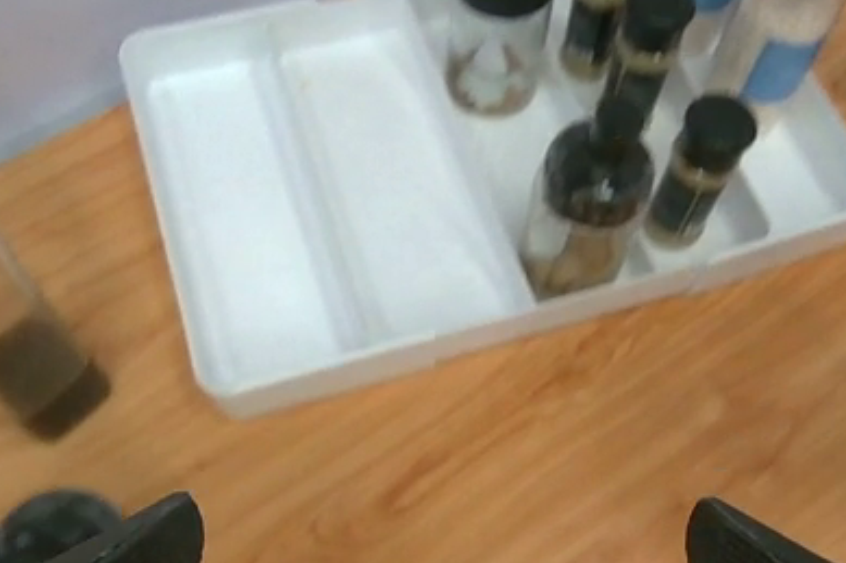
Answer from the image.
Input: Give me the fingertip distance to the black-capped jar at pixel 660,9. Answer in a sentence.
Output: Distance from the claw tips to the black-capped jar at pixel 660,9 is estimated at 44.6 centimeters.
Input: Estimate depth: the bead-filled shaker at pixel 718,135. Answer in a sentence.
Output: In camera coordinates, the bead-filled shaker at pixel 718,135 has a depth of 46.1 centimeters.
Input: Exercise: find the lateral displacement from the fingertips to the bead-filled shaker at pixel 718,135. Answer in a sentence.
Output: Relative to the jaws, the side-to-side position of the bead-filled shaker at pixel 718,135 is 14.6 centimeters to the right.
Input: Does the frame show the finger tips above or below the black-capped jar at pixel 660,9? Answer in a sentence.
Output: In the frame, the finger tips are below the black-capped jar at pixel 660,9.
